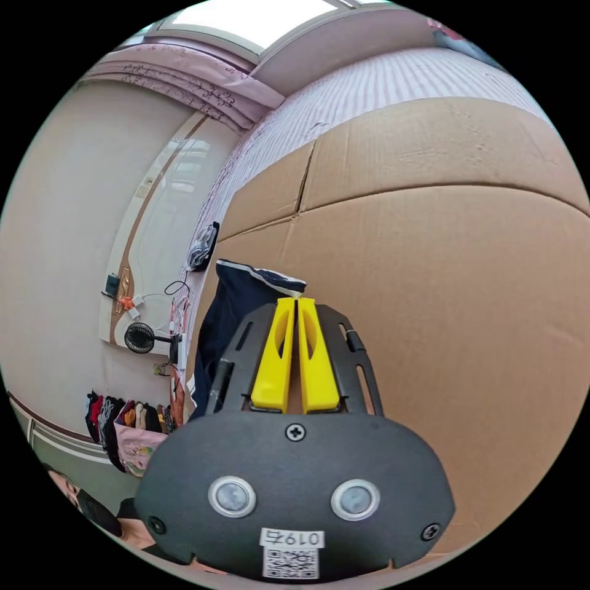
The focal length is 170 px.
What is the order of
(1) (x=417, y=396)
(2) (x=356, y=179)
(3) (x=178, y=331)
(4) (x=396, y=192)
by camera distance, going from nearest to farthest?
1. (1) (x=417, y=396)
2. (4) (x=396, y=192)
3. (2) (x=356, y=179)
4. (3) (x=178, y=331)

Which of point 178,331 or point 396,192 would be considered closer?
point 396,192

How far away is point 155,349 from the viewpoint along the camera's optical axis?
4.340 feet

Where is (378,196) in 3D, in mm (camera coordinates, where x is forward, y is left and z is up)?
(276, -163, 193)

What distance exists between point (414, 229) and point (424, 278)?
8.3cm

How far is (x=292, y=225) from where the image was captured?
1.450 ft

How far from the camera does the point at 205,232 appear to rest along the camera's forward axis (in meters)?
0.960

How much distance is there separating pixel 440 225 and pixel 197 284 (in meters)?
1.211

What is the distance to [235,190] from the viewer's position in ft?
3.259

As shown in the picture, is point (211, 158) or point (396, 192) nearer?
point (396, 192)

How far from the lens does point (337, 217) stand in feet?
1.110

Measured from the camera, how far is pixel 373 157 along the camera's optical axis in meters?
0.294

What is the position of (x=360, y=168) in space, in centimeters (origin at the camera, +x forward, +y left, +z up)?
(31.7, -15.6, 30.0)

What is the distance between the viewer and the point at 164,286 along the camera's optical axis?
4.350ft

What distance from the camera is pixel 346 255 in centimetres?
30.6

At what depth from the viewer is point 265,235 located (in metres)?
0.535

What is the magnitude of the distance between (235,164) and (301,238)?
1.487m

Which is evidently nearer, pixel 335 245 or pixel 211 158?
pixel 335 245

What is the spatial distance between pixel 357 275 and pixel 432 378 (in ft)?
0.645

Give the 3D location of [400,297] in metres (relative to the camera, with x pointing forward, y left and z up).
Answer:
(0.224, -0.156, 0.001)

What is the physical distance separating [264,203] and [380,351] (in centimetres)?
62.2

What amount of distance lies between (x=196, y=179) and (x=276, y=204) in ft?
5.187

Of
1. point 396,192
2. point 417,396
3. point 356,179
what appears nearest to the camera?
point 417,396
